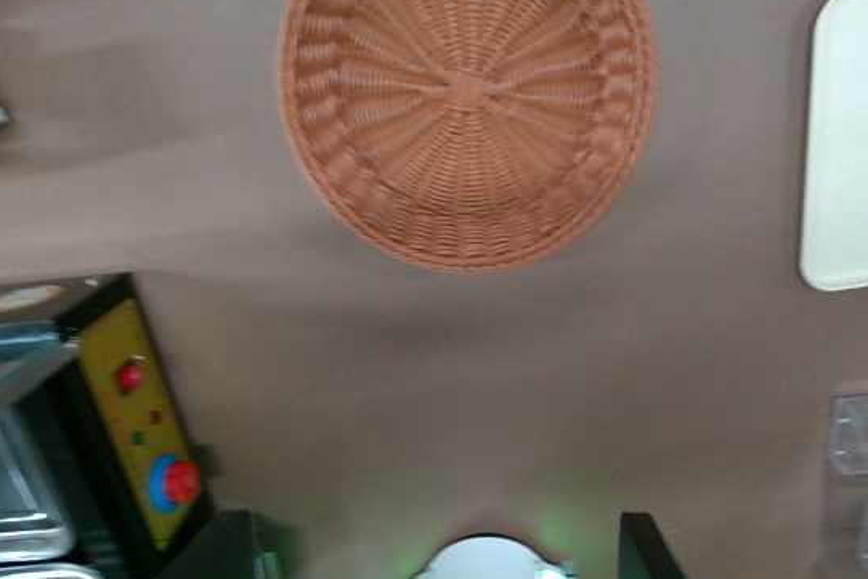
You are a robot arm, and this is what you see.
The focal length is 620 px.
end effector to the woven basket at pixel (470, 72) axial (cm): 38.9
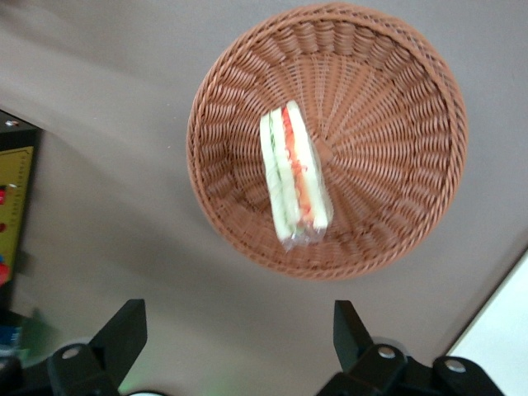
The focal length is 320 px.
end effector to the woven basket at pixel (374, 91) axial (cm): 21.2
